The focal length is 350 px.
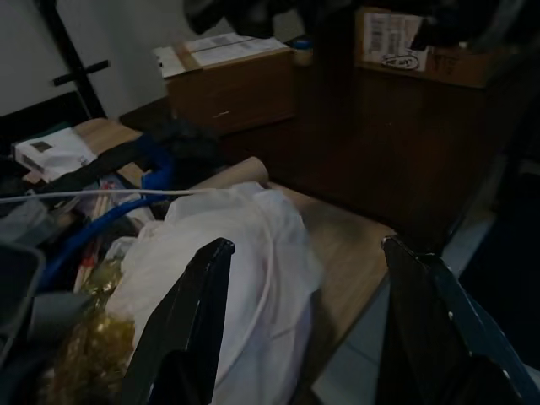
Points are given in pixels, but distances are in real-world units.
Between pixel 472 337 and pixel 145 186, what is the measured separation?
0.299m

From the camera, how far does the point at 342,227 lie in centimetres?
34.5

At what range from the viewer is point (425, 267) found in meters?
0.081

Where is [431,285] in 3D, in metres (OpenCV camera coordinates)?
(0.035, 0.020, 0.077)

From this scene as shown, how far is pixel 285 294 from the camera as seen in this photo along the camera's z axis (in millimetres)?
191

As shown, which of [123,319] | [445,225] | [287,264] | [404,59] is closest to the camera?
[123,319]

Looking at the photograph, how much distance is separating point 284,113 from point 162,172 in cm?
29.3

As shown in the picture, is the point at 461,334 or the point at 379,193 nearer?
the point at 461,334

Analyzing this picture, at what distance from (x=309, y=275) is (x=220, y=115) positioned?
14.76 inches

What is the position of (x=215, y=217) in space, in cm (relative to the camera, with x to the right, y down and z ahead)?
(-3.8, 1.2, 21.8)

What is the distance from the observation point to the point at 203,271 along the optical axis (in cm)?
8.6

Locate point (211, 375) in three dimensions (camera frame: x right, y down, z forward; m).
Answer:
(-0.015, 0.042, 0.080)

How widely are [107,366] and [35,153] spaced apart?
0.250 meters

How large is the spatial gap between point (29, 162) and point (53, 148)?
0.025 metres

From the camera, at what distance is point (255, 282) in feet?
0.579

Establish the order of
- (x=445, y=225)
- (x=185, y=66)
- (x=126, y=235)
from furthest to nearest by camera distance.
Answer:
1. (x=185, y=66)
2. (x=445, y=225)
3. (x=126, y=235)

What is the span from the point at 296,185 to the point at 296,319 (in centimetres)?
25.8

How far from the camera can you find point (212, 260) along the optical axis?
9.1 centimetres

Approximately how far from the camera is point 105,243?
270 millimetres

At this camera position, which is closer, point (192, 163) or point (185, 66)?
point (192, 163)

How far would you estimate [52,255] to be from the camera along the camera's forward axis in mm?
241

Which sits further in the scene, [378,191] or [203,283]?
[378,191]

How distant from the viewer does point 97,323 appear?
0.175 metres
